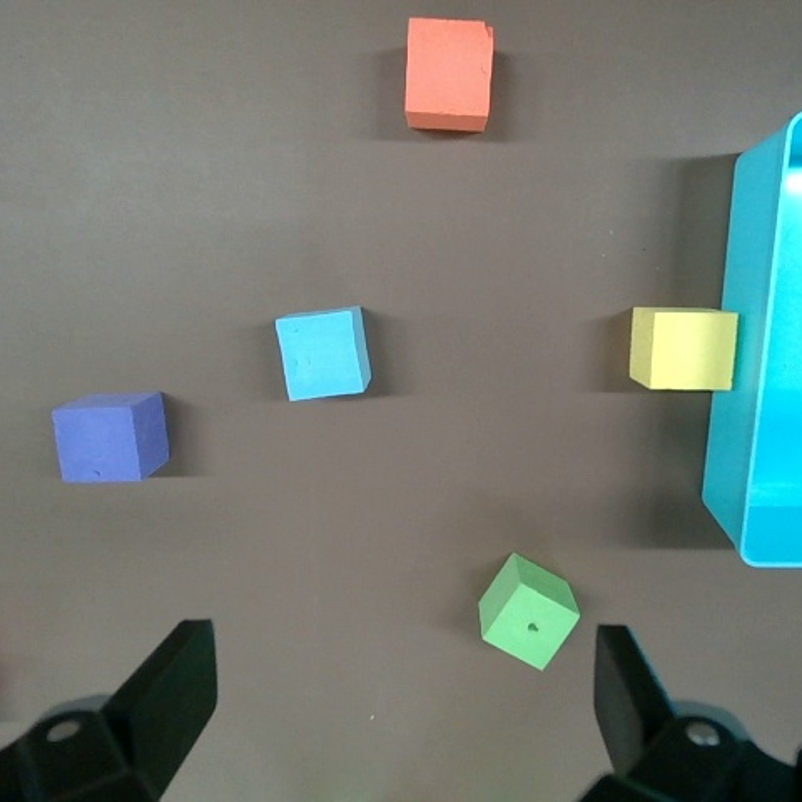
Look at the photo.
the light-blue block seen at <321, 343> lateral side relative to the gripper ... Left
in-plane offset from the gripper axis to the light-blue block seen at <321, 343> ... 0.085 m left, 0.067 m up
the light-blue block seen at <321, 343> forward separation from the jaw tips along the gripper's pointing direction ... 0.331 m
